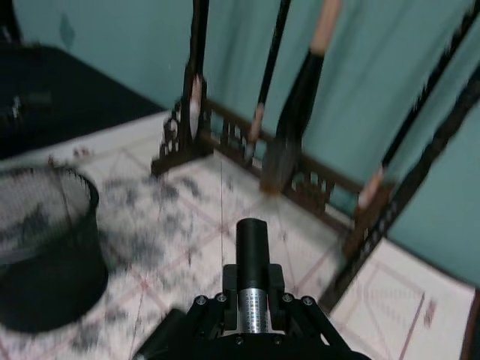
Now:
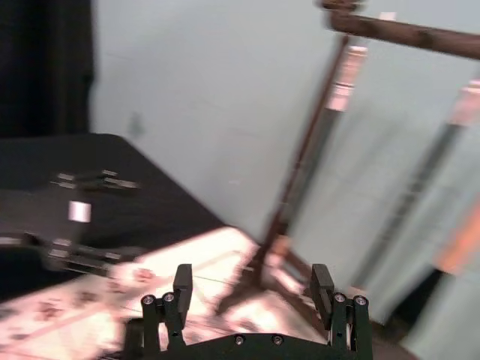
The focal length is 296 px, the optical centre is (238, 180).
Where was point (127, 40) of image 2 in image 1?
out of view
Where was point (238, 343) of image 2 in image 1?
on the gripper
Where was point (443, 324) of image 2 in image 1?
hidden
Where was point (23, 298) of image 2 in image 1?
out of view
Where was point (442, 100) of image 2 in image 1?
out of view
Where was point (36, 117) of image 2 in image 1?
out of view
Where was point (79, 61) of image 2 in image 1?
out of view
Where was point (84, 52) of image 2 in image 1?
out of view
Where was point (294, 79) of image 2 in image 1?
out of view
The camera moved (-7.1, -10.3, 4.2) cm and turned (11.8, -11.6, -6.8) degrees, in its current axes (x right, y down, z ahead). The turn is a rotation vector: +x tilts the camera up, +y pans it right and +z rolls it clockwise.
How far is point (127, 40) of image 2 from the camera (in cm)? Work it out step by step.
Same point in image 1: out of view, so can't triangulate
Depth by eye ≈ 80.4 cm
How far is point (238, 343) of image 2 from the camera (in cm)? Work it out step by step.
Same point in image 1: it moves with the camera, so can't triangulate
Depth by eye ≈ 10.4 cm
